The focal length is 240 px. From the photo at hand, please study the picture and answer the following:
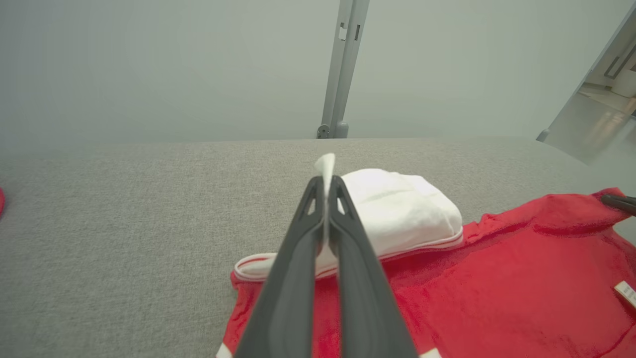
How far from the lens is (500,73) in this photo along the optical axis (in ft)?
2.293

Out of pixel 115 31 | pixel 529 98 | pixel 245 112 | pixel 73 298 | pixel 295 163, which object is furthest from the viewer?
pixel 529 98

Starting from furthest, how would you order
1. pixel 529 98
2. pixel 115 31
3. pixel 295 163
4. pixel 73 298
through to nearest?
pixel 529 98
pixel 115 31
pixel 295 163
pixel 73 298

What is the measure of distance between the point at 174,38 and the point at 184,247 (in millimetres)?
405

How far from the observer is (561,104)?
874 mm

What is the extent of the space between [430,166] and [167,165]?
332 millimetres

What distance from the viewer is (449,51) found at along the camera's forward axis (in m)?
0.604

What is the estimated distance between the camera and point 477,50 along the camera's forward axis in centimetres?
62.7

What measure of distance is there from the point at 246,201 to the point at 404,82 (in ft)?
1.801

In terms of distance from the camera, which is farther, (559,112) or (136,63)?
(559,112)

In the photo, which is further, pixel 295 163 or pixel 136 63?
pixel 136 63

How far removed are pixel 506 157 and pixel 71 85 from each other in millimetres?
789

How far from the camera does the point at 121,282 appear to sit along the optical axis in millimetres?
162

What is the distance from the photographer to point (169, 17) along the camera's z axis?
402 millimetres

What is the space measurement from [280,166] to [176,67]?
1.100ft

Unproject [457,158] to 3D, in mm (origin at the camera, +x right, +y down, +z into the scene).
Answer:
(221, -20, 382)

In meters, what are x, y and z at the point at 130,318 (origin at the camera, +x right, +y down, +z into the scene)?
(-0.119, 0.093, 0.147)

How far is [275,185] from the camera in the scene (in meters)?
0.262

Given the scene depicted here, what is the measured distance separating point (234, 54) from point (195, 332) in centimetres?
46.9

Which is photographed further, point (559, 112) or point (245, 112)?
point (559, 112)

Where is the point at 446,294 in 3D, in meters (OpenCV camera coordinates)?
(0.099, 0.095, 0.184)

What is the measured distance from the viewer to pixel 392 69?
590 mm

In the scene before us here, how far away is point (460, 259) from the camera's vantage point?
0.211 meters
